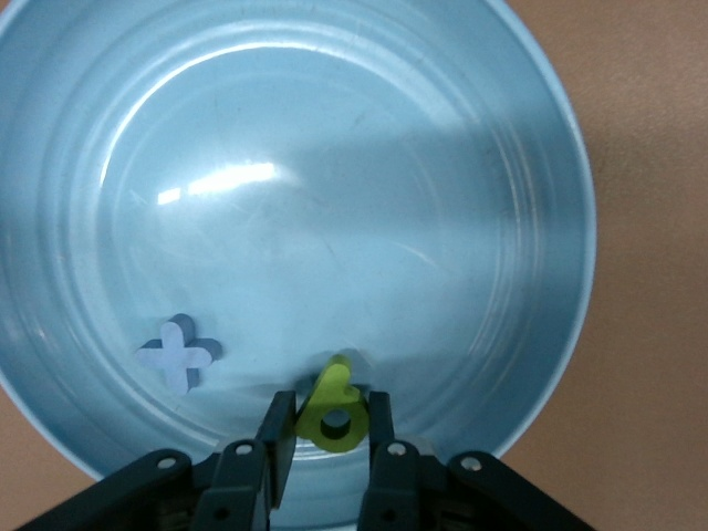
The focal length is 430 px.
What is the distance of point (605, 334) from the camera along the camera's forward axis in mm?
160

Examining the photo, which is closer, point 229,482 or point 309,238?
point 229,482

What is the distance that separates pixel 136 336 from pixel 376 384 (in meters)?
0.092

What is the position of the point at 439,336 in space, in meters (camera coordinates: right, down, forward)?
(0.030, 0.024, 0.156)

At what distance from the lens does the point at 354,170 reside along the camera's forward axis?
14.5 centimetres

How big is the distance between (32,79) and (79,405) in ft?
0.363

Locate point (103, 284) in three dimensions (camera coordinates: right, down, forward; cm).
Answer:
(-9.3, 0.5, 15.6)

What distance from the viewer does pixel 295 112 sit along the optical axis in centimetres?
14.1

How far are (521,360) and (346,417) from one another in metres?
0.064

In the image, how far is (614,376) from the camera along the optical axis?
0.164 m

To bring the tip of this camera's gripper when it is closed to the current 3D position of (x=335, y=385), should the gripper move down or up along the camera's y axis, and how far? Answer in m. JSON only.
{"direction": "up", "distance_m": 0.022}

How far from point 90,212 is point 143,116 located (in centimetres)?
3.9

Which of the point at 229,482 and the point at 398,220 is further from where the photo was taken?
the point at 398,220

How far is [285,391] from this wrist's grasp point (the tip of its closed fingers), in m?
0.025

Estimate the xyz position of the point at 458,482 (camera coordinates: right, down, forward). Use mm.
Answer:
(25, 52, 105)

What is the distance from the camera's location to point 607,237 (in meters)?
0.152

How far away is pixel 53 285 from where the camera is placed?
152 millimetres

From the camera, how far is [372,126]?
0.464 feet

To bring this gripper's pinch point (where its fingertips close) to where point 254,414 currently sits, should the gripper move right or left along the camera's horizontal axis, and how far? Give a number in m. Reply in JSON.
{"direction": "left", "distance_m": 0.030}

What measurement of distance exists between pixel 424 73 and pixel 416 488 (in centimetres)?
11.8

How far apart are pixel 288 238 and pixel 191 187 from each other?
0.037 m

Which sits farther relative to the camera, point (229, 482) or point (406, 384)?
point (406, 384)

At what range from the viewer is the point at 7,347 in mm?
144

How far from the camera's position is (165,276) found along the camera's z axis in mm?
155

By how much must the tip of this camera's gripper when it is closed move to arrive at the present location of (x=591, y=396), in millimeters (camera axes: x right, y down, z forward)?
(102, -13, 2)
